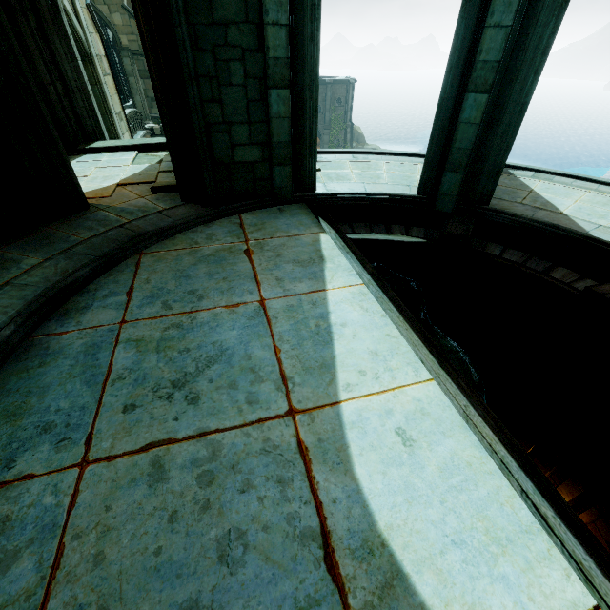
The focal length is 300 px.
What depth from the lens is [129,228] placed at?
5.23 metres

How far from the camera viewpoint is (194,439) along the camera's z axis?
7.98 feet

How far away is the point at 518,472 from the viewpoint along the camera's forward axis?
2.42 metres

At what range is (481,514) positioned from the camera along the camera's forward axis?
2.05m

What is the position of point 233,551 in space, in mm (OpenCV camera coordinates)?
(-446, 1526, 1890)

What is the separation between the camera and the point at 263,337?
131 inches

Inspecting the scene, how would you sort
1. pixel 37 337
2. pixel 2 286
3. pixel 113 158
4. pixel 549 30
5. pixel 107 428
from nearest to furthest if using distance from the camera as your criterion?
pixel 107 428 → pixel 37 337 → pixel 2 286 → pixel 549 30 → pixel 113 158

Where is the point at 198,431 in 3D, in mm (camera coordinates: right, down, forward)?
(-867, 1030, 2488)

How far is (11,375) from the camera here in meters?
2.91

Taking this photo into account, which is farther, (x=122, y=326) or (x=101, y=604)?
(x=122, y=326)

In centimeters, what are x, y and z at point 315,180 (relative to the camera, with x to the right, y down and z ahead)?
(21, -265, 649)

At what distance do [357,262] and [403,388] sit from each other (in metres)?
2.50

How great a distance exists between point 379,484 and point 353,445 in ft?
1.06

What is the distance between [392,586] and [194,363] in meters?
2.29

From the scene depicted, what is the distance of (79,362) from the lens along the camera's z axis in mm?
3031

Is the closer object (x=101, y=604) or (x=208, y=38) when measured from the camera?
(x=101, y=604)

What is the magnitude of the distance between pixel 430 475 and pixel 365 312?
1.85 meters

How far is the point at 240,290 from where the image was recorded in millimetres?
3984

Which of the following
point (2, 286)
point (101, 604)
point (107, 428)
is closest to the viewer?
point (101, 604)

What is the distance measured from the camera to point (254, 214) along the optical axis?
231 inches

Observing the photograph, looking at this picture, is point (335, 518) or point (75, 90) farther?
point (75, 90)

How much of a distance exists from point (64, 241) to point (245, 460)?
4.75 meters

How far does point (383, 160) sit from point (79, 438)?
9121 millimetres
